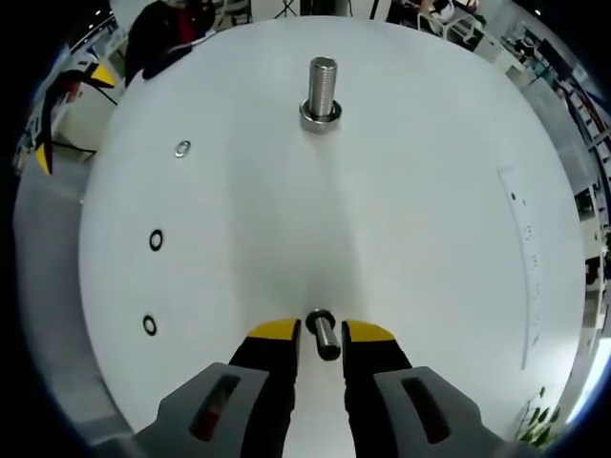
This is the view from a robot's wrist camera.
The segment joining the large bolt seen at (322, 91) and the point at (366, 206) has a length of 9.4 cm.
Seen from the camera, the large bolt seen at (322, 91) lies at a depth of 12.0 cm.
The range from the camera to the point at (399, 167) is 15.9 cm.
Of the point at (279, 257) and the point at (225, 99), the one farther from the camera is the point at (225, 99).
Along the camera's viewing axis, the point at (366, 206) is 15.0 cm out.
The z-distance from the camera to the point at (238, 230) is 14.3 cm.
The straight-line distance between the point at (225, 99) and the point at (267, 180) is 12.3 cm.
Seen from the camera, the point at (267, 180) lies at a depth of 15.2 cm.
